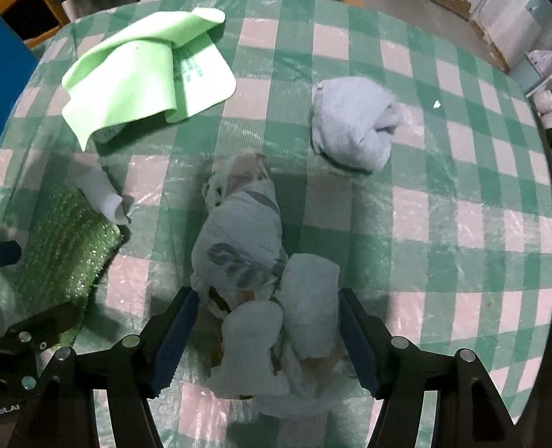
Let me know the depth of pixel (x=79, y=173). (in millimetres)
139 mm
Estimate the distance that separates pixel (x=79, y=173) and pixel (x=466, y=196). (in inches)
11.5 in
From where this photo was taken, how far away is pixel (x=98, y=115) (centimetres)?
10.9 cm
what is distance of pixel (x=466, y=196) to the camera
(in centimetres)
15.4 cm
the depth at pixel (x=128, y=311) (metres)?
0.127 m
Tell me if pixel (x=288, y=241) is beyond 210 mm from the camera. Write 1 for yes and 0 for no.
0
